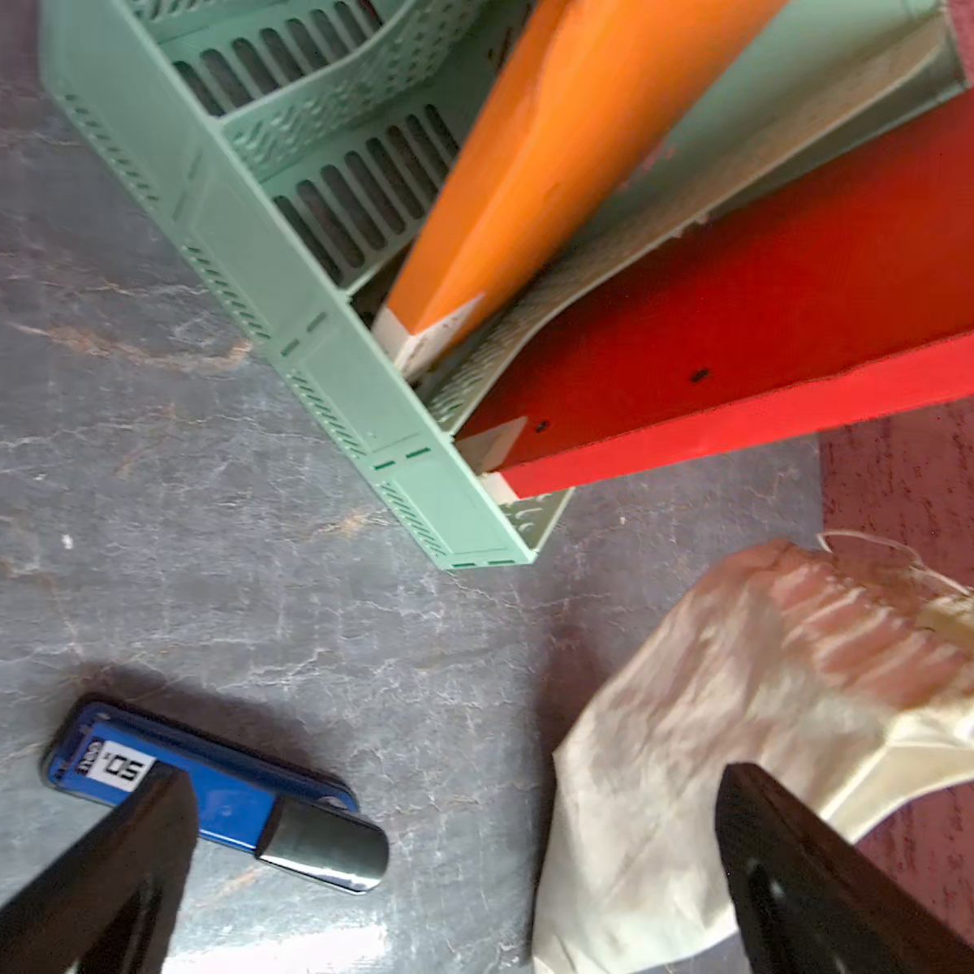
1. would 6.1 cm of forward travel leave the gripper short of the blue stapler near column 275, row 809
yes
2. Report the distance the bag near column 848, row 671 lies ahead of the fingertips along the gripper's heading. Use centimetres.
12.6
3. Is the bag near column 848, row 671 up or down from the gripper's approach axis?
down
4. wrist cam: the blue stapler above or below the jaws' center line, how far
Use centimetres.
13.9 down
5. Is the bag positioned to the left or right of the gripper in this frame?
right
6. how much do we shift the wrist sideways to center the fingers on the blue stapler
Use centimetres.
7.9 to the left
